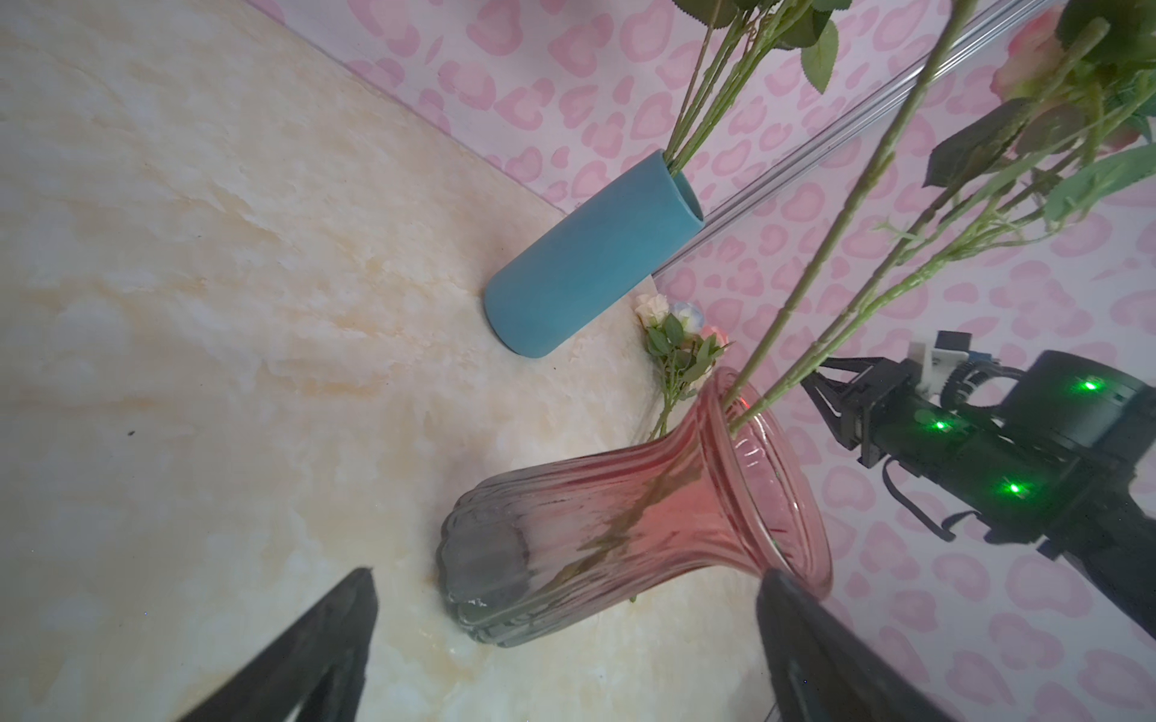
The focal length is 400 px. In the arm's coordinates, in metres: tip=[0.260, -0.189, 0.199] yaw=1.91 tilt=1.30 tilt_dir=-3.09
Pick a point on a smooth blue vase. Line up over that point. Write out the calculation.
Smooth blue vase: at (628, 229)
Spot straight below the gripper: (269, 671)
Error right in the picture ~ 0.098 m
Error up in the picture ~ 0.269 m
Picture right, in the arm's axes = (cos(yaw), sin(yaw)) = (cos(1.91), sin(1.91)) = (-0.333, 0.943)
Picture up, in the arm's axes = (-sin(yaw), cos(yaw)) = (-0.943, -0.333)
Move = error right * picture right + error up * picture up = 0.098 * (-0.333, 0.943) + 0.269 * (-0.943, -0.333) = (-0.286, 0.003) m
New position = tip + move = (0.260, -0.189) + (-0.286, 0.003) = (-0.026, -0.186) m
Length of the move = sqrt((-0.286)**2 + 0.003**2) = 0.286 m
Lined up already (within 0.02 m)? 0.286 >= 0.02, so no
